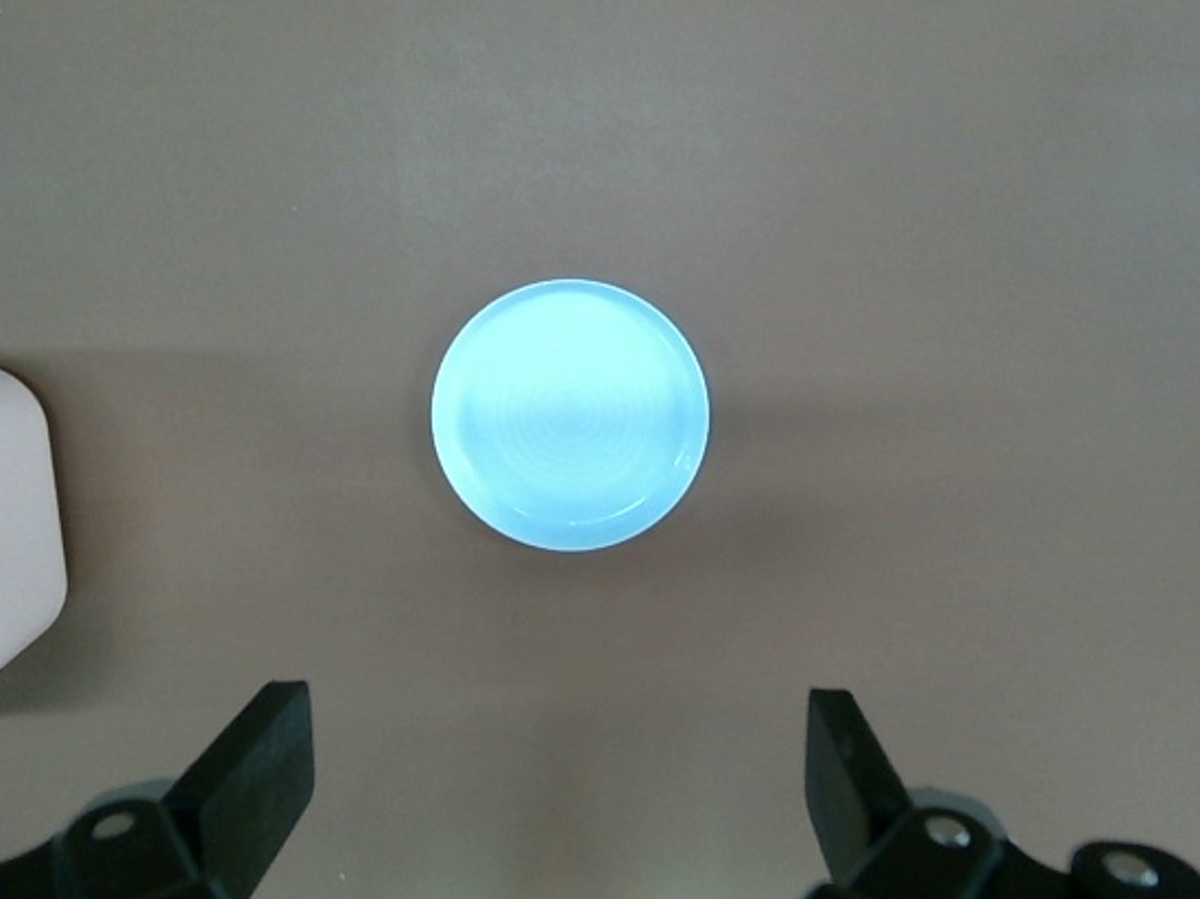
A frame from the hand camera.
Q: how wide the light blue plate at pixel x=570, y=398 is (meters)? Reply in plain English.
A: Somewhere near 0.184 m.
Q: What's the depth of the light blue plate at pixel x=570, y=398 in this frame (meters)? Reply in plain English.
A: It's 0.576 m away.
